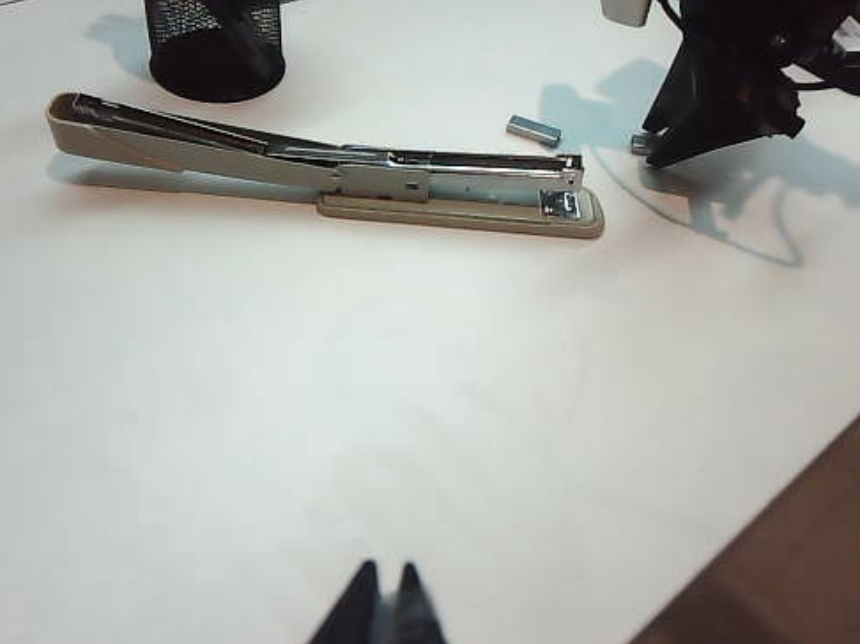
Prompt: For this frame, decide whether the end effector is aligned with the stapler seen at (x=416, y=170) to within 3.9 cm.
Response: nope

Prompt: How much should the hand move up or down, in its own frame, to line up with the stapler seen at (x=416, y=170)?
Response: down: 8.1 cm

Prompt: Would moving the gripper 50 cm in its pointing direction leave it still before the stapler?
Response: nope

